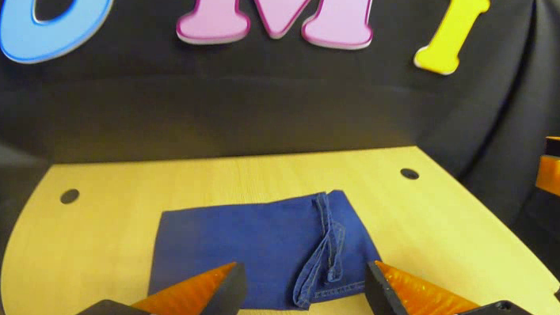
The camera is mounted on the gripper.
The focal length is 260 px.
3D distance between the spot at (297, 9) and the spot at (113, 100) (cm): 39
depth of the spot at (325, 78) (cm): 48
the spot at (318, 122) depth (from camera) (cm): 58
